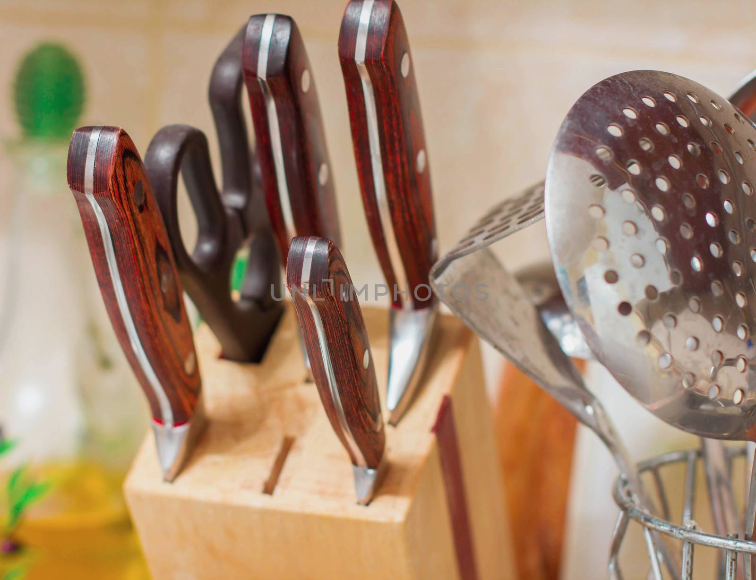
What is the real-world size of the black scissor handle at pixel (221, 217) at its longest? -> 117 millimeters
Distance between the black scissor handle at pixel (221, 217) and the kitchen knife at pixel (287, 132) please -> 53 millimeters
